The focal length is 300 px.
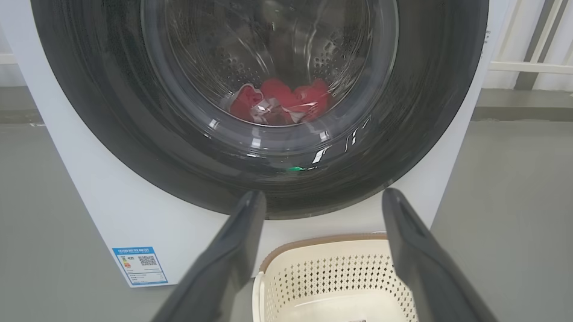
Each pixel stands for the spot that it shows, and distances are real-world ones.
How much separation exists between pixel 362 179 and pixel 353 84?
0.146m

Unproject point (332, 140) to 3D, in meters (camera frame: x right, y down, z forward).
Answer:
(0.071, -0.030, 0.445)

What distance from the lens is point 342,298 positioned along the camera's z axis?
1.904 ft

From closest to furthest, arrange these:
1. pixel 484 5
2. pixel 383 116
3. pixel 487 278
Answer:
pixel 484 5
pixel 383 116
pixel 487 278

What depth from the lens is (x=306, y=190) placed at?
443mm

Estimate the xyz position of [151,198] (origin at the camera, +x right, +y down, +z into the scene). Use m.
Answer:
(-0.211, 0.059, 0.491)

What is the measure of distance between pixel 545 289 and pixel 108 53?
2.907ft

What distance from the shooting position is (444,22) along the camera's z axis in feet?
1.009

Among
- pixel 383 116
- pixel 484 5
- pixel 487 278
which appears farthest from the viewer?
pixel 487 278

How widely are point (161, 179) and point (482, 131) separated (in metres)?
1.227

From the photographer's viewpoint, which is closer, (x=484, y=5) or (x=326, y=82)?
(x=484, y=5)

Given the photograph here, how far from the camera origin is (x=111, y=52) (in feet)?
1.159

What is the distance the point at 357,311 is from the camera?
557mm

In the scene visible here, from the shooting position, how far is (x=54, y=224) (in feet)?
2.614

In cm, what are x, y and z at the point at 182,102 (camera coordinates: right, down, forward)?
(-14.1, -8.1, 41.8)

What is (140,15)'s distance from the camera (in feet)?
1.141

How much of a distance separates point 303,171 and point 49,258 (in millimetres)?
651

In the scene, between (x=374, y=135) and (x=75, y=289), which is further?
(x=75, y=289)

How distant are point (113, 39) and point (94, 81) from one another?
52mm

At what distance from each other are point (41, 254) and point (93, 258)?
127 mm

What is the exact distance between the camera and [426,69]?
13.44 inches

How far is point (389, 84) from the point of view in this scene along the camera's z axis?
36.9cm

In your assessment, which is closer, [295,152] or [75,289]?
[295,152]
